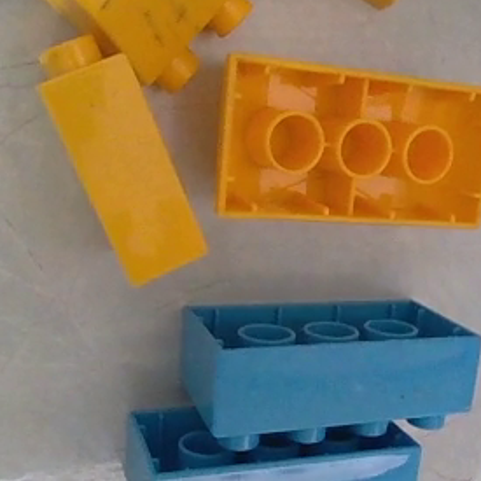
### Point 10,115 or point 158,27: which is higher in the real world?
Point 158,27

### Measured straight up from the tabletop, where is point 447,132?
0.7 inches

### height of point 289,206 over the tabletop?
0.8 inches

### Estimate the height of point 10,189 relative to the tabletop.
0.0 inches

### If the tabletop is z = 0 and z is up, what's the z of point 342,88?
0.7 inches

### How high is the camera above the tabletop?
6.1 inches

